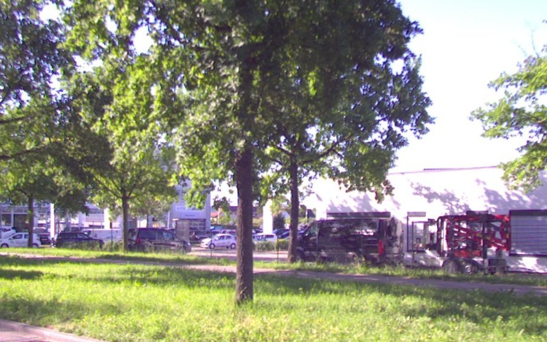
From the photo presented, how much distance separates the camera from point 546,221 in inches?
972

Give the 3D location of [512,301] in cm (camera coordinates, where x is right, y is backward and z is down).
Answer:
(424, -1053, 224)

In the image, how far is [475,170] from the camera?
27.0 m

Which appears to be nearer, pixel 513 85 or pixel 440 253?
pixel 513 85

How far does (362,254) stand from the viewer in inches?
1063

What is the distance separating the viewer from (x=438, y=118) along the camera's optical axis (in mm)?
24401

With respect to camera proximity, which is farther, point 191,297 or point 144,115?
point 144,115

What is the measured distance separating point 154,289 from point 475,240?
48.3 ft

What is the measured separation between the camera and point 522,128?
16.2 meters

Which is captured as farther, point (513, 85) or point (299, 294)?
point (513, 85)

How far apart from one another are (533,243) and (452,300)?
49.9 ft

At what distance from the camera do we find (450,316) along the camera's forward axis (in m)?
9.26

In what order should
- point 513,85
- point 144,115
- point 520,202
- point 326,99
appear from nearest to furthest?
point 326,99, point 144,115, point 513,85, point 520,202

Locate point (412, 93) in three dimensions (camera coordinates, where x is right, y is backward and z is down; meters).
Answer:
(5.42, -23.55, -2.89)

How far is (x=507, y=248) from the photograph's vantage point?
23.0 metres

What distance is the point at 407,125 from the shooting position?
22806mm

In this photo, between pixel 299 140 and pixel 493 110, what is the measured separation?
8260 mm

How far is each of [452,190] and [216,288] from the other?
55.9 ft

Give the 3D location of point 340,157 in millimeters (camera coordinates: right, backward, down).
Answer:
(2856, -25550, -520)

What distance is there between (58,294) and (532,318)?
9.56 metres

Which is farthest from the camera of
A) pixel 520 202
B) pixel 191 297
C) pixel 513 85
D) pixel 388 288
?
pixel 520 202

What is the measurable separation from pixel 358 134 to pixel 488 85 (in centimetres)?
844

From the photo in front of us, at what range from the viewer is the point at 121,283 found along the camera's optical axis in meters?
15.5
